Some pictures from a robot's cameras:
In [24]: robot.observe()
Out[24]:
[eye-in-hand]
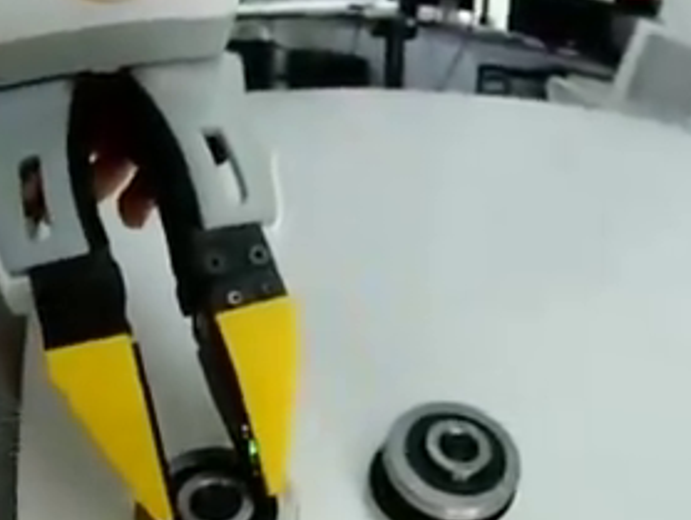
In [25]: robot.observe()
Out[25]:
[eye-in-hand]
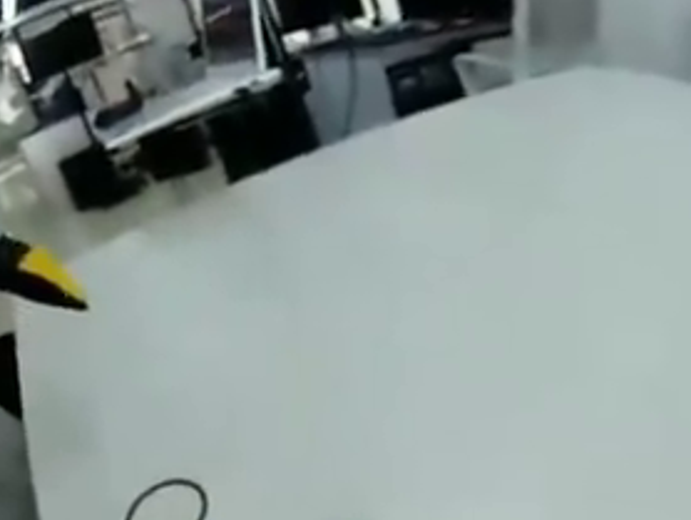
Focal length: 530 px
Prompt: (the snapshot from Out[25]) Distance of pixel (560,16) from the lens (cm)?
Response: ~149.9 cm.

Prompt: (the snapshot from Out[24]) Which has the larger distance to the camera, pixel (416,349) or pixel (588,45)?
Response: Pixel (588,45).

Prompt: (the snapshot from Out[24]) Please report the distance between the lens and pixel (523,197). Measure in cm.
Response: ~38.6 cm.

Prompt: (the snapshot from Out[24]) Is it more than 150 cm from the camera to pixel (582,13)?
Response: Yes.

